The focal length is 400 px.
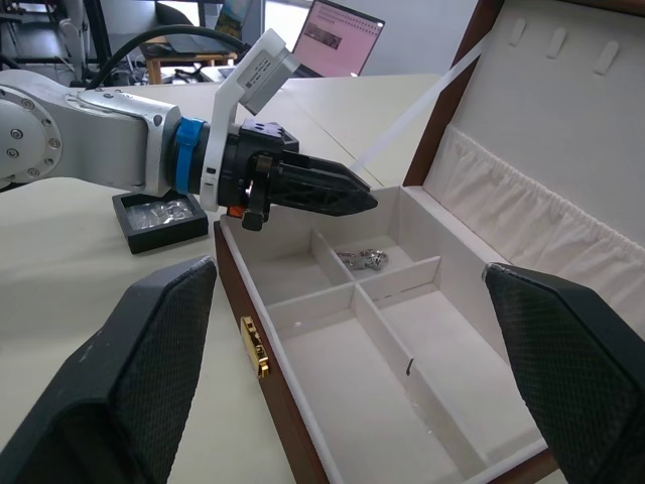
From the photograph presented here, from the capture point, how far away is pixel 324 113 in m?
0.630

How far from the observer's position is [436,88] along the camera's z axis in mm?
314

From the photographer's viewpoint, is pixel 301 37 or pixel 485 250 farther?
pixel 301 37

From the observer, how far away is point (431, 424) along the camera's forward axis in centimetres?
23.4

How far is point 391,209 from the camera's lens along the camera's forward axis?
361mm

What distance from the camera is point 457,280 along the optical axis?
308mm

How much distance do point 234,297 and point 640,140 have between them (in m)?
0.267

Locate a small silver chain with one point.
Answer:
(361,260)

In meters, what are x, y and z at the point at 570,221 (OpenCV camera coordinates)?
(0.161, -0.013, 0.252)

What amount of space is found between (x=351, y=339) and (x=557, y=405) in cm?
21.2

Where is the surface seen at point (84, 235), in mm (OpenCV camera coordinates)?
(-210, -5, 348)

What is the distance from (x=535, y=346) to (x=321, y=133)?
1.711 feet

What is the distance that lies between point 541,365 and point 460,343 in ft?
0.718

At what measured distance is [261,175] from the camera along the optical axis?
254 mm

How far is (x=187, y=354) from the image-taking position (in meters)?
0.080

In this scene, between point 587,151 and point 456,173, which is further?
point 456,173

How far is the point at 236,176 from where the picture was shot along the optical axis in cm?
25.5

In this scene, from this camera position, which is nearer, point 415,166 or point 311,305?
point 311,305
